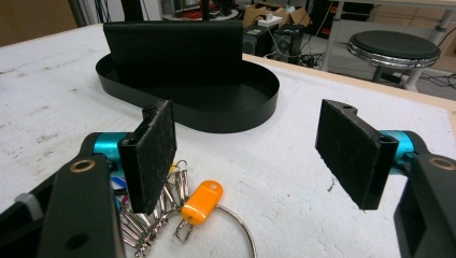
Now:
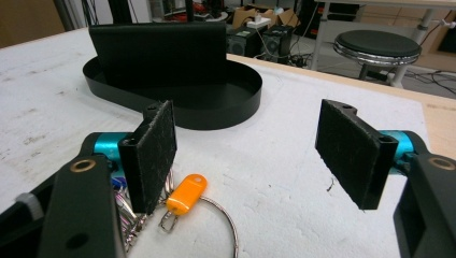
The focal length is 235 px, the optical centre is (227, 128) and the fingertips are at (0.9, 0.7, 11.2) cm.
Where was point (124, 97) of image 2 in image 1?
[136, 96]
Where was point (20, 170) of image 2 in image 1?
[33, 169]
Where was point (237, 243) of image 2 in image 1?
[255, 256]
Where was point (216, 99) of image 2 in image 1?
[231, 101]
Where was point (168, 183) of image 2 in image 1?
[182, 189]
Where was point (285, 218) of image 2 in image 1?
[305, 231]
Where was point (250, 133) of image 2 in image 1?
[266, 138]
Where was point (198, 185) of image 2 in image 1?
[214, 192]
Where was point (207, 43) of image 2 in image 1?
[223, 43]
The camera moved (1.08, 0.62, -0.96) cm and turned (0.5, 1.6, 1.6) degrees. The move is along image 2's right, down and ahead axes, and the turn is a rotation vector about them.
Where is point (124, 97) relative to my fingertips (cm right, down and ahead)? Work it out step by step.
Same point in image 1: (136, 96)
Lens distortion: small
Corrected for the turn = (136, 96) rotated by (-0.5, -1.6, -1.6) degrees = (128, 100)
Parallax in x = 128 − 124 = 4 px, too small to triangulate
Estimated depth ≈ 31.4 cm
Right of the camera ≈ -14.0 cm
Down from the camera ≈ -4.2 cm
From the fingertips = (right, down, depth) − fingertips = (-14.0, -4.2, 31.4) − (0.9, 0.7, 11.2) = (-14.9, -4.9, 20.2) cm
Between the fingers? no
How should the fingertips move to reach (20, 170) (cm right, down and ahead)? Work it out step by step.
Same point in image 1: (33, 169)
Lens distortion: small
Corrected for the turn = (33, 169) rotated by (-0.5, -1.6, -1.6) degrees = (23, 178)
Parallax in y = 178 − 170 = 8 px, too small to triangulate
Estimated depth ≈ 23.4 cm
Right of the camera ≈ -20.9 cm
Down from the camera ≈ 4.2 cm
From the fingertips = (right, down, depth) − fingertips = (-20.9, 4.2, 23.4) − (0.9, 0.7, 11.2) = (-21.8, 3.5, 12.2) cm
Between the fingers? no
